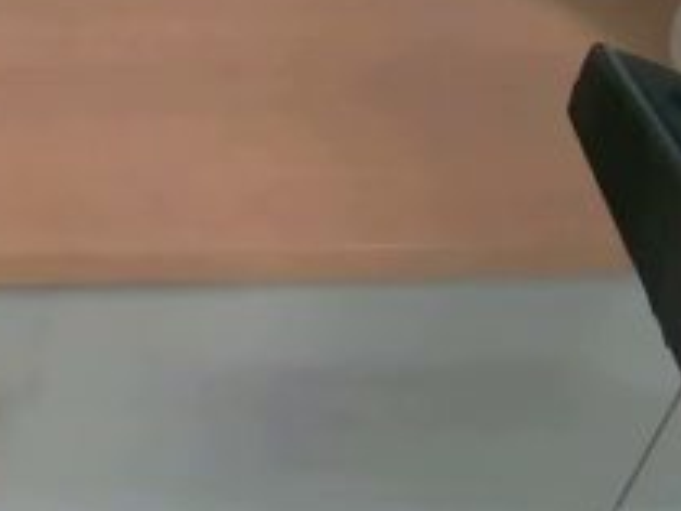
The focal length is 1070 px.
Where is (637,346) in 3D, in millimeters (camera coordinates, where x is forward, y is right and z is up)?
(518, 127, -39)

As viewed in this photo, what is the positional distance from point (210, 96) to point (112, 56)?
0.05 m

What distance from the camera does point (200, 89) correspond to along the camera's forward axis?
48.0cm

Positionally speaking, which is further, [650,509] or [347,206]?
[650,509]

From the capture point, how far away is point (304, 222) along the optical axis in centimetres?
43.0

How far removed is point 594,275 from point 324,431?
156 mm

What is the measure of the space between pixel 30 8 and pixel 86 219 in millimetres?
154

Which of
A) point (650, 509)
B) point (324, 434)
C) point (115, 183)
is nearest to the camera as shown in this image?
point (115, 183)

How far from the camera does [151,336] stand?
0.44 m

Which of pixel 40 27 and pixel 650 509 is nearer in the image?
pixel 40 27

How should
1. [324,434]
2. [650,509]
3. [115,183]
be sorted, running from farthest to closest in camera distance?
[650,509], [324,434], [115,183]

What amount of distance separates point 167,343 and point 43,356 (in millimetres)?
53

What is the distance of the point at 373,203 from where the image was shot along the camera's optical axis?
1.451ft

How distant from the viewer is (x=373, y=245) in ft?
1.40

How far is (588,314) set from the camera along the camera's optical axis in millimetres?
485

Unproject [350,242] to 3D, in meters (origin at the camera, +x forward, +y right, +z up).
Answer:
(0.427, 0.002, 0.006)

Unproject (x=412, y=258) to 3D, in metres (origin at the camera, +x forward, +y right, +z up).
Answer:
(0.429, 0.025, 0.000)

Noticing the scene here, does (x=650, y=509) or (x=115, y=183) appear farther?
(x=650, y=509)

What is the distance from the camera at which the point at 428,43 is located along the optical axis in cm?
52.4

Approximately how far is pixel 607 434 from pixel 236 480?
0.19 metres

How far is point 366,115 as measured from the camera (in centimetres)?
48.1

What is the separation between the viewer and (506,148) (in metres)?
0.48

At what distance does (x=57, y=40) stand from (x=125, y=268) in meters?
0.15
